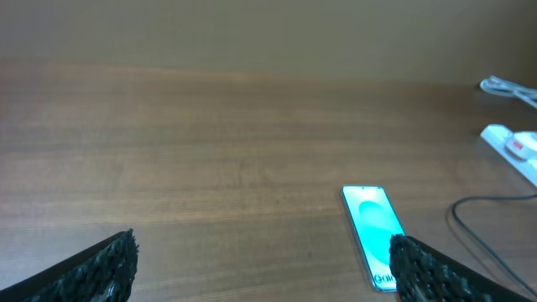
Relative to the end effector, the phone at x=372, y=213 falls on the right.
Looking down the gripper's axis, the fingertips are behind the phone by 229 mm.
